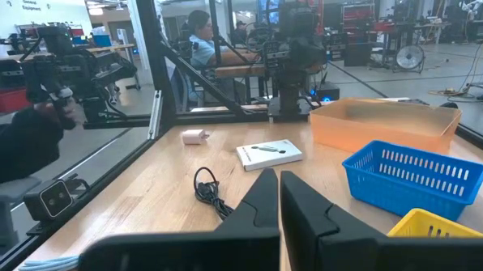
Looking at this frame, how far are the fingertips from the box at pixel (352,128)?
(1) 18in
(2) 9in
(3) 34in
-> (1) 18in
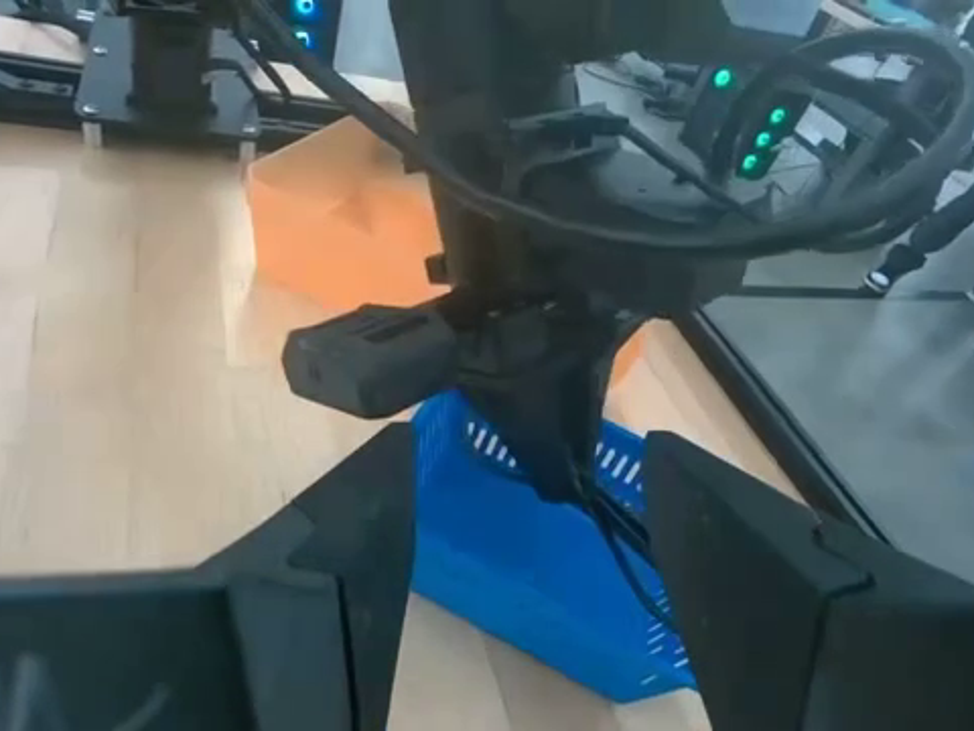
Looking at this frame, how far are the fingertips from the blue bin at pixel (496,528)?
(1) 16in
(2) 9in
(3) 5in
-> (2) 9in
